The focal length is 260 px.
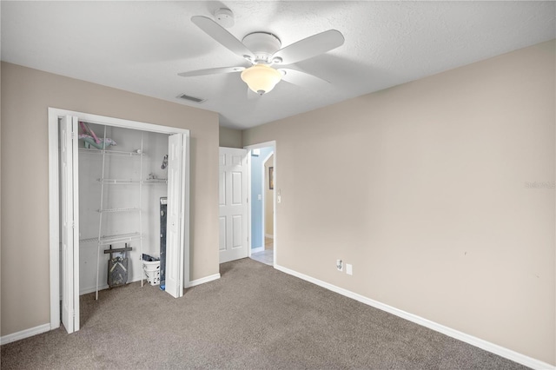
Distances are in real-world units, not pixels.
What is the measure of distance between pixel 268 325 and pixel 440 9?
2851 millimetres

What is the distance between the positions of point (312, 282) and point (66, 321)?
276 cm

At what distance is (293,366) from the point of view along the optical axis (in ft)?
6.59

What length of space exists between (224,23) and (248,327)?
2.56 meters

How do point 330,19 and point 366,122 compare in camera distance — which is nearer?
point 330,19

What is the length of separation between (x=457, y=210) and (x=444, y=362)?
1251 mm

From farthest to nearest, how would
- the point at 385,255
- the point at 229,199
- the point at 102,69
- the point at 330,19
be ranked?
the point at 229,199
the point at 385,255
the point at 102,69
the point at 330,19

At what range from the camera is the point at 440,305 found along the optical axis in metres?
2.50

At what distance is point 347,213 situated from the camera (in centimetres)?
331

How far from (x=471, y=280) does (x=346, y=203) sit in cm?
144

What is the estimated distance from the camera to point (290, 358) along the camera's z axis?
6.92 feet

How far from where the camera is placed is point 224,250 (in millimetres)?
4676

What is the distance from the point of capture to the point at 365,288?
122 inches

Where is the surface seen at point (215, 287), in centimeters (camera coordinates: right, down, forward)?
(-84, 137, 350)

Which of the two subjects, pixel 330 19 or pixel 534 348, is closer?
pixel 330 19

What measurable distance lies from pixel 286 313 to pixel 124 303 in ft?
6.11

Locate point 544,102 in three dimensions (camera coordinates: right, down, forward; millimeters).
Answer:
(2004, -618, 1986)

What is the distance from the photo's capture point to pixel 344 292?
10.9 ft

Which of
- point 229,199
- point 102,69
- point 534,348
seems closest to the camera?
point 534,348

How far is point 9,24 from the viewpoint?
178 cm

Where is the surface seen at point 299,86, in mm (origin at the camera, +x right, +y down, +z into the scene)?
(228, -1056, 2826)

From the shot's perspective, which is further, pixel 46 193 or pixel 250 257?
pixel 250 257

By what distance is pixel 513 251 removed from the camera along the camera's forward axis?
211 centimetres
